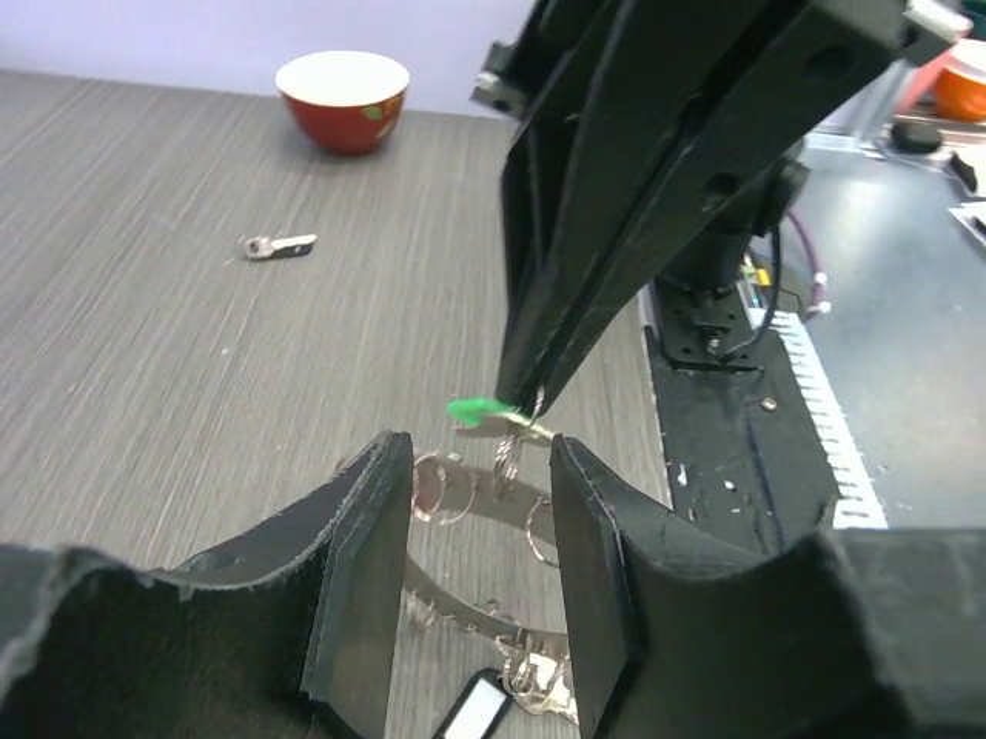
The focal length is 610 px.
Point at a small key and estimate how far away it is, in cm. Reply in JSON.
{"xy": [262, 247], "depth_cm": 46.8}
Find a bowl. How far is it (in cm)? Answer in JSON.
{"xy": [960, 91], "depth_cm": 70.6}
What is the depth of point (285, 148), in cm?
57.5
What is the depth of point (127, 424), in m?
0.357
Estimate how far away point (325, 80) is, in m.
0.573
